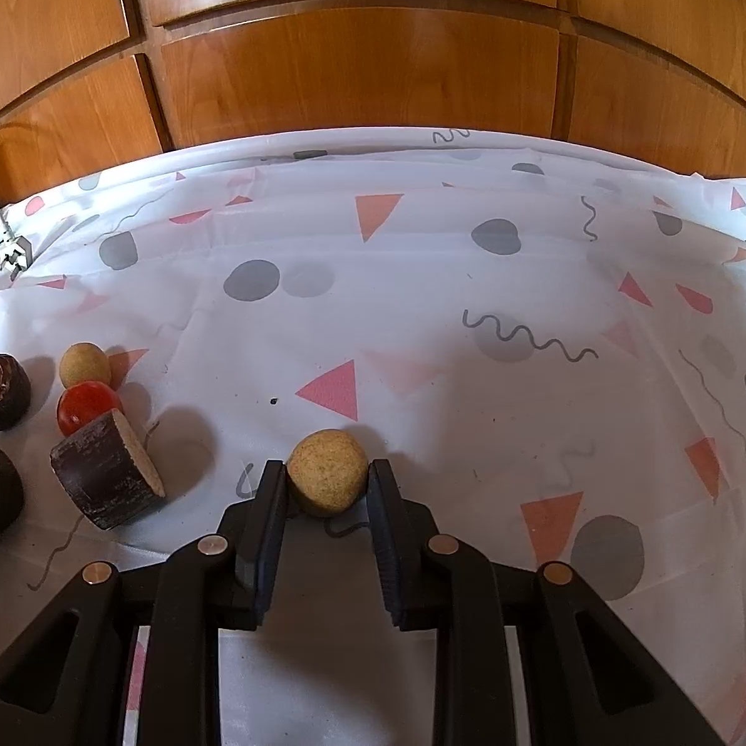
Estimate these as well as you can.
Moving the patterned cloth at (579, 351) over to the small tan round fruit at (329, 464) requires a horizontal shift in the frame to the left.
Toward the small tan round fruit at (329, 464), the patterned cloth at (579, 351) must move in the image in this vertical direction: down.
